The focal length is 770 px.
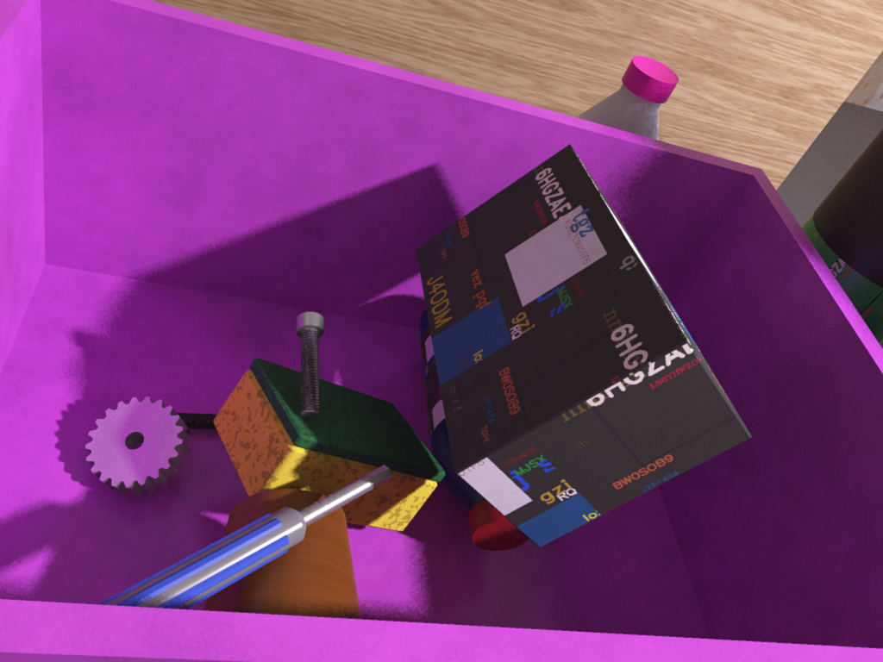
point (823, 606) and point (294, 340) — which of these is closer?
point (823, 606)

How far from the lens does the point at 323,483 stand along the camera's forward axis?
1.094ft

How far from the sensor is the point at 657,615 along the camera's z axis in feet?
1.365

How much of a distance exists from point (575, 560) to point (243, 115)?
29.5cm

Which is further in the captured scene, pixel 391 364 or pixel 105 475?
pixel 391 364

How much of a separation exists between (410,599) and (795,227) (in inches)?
11.07

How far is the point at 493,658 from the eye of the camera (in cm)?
18.8

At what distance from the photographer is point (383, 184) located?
428 mm

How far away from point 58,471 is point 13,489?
20mm

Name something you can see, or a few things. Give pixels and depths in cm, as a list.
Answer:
- gear (123, 440): 36.1 cm
- bolt (309, 364): 33.5 cm

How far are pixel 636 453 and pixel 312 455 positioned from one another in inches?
5.16

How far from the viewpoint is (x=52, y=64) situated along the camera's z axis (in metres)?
0.363

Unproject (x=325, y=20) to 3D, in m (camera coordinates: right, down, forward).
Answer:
(-0.114, -0.306, 0.759)

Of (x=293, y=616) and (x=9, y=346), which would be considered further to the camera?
(x=9, y=346)

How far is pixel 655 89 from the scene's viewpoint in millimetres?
439

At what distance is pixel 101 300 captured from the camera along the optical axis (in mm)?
441

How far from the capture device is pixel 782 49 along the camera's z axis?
83.6 cm

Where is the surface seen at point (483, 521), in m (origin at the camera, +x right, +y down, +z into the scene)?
(0.020, 0.093, 0.374)
